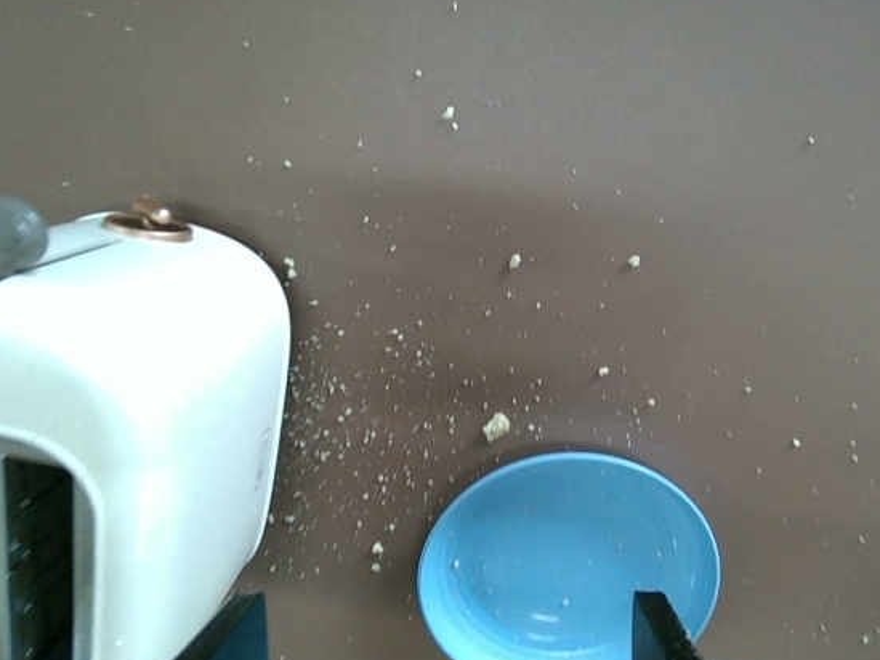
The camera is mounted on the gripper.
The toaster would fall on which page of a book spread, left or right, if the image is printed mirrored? right
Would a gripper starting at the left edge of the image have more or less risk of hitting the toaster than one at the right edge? more
